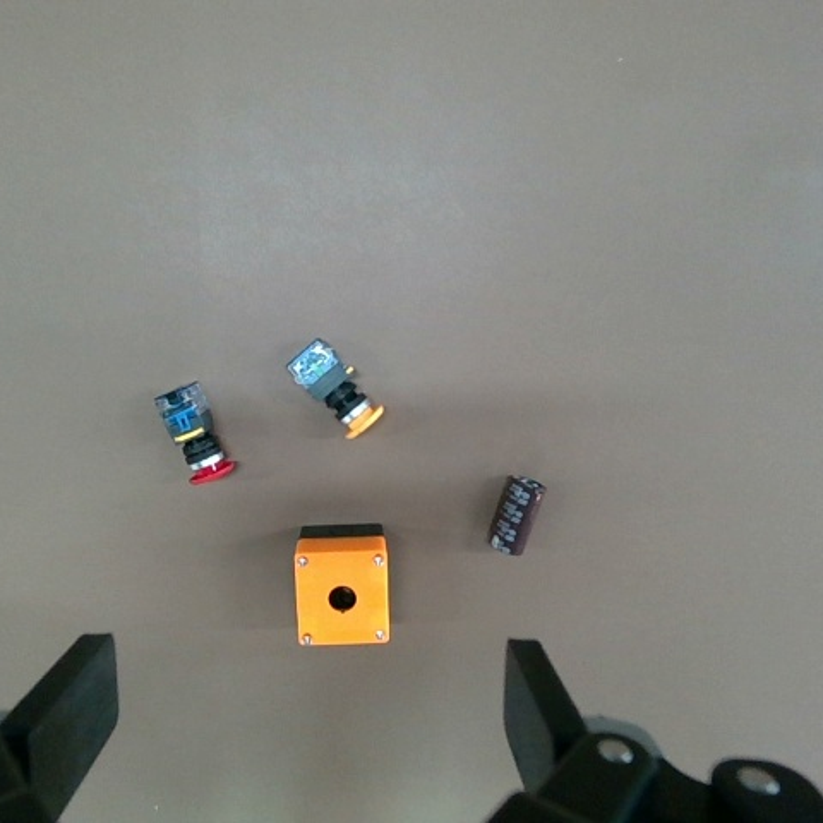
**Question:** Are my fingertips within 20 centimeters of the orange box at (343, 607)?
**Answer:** No.

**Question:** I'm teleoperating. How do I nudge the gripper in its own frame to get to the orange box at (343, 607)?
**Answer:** Right: 0.1 centimeters, then down: 13.5 centimeters, then forward: 34.9 centimeters.

